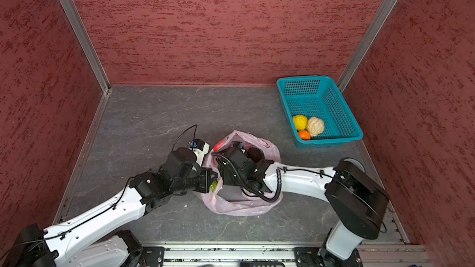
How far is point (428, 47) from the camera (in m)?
0.78
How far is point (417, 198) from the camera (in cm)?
80.6
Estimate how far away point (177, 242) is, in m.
0.80
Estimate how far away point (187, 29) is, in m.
1.02
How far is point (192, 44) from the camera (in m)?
1.08
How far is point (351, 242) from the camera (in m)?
0.57
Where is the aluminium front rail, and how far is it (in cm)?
(183, 256), 76.8 cm
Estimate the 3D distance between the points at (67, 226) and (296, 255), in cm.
65.5
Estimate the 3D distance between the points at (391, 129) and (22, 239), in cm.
114.0
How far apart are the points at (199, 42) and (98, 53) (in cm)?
47.6
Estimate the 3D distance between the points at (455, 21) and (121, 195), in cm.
99.2
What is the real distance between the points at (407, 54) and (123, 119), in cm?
113.4
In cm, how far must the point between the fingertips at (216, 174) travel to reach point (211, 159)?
7.4
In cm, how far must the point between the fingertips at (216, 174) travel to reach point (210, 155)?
8.9
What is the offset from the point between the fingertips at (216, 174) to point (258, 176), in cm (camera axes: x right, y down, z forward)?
10.8, -3.3, -13.6
